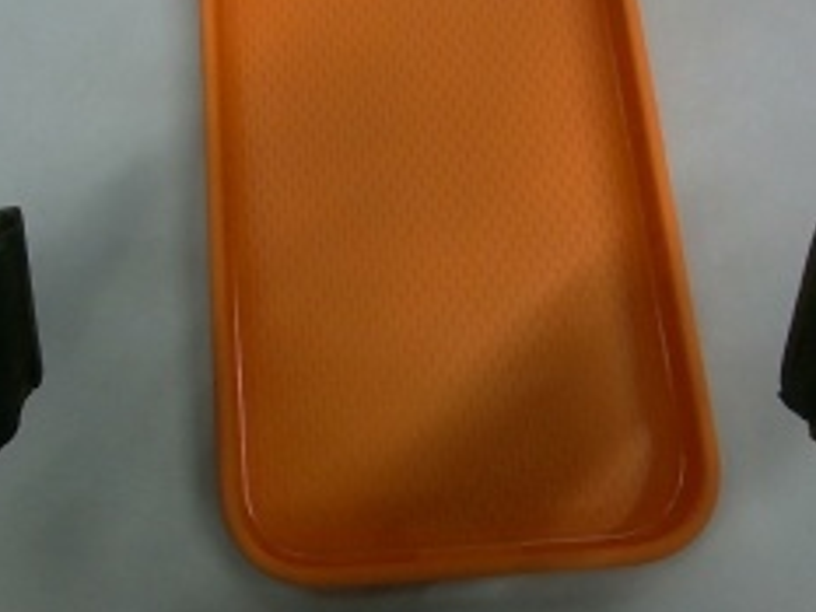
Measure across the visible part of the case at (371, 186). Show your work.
Physical size ~ 7.8 cm
Endpoints: (211, 192), (666, 176)
Apparent size = sqrt((666 - 211)**2 + (192 - 176)**2) = 455 px
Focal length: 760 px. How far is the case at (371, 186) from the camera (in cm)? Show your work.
Distance = focal length * physical size / apparent size = 760 * 7.8 / 455 = 13.0 cm
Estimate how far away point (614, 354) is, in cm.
12.5
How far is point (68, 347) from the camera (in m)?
0.132
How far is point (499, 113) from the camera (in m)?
0.137
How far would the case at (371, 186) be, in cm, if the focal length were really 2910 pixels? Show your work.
Distance = focal length * physical size / apparent size = 2910 * 7.8 / 455 = 49.9 cm
